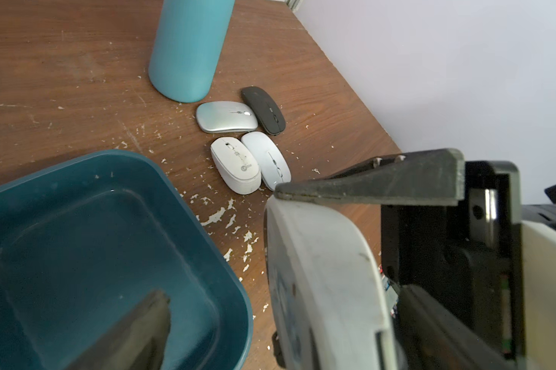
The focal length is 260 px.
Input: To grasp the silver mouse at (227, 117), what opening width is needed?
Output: 5.4 cm
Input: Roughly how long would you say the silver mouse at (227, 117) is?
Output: 10.4 cm
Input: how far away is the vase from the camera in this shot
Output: 32.0 cm
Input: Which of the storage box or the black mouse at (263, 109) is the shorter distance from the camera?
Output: the storage box
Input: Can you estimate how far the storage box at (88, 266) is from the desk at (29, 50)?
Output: 29.0 cm
